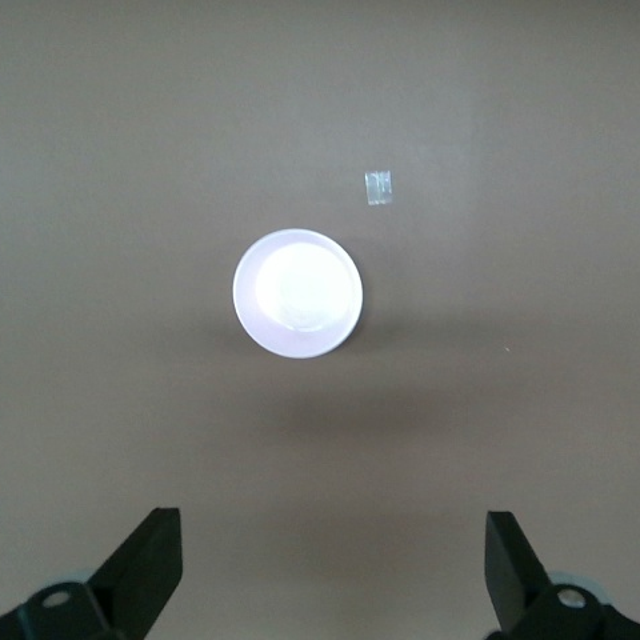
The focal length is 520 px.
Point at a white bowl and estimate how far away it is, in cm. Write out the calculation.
Position in the image: (298, 280)
Opposite edges: (234, 294), (362, 294)
Apparent size = 362 - 234 = 128 px
Actual size ≈ 12.2 cm
Depth = focal length * actual size / apparent size = 520 * 12.2 / 128 = 49.6 cm
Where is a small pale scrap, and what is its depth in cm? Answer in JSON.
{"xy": [378, 180], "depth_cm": 50.2}
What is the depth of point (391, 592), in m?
0.580
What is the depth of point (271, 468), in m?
0.554
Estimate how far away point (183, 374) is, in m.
0.535
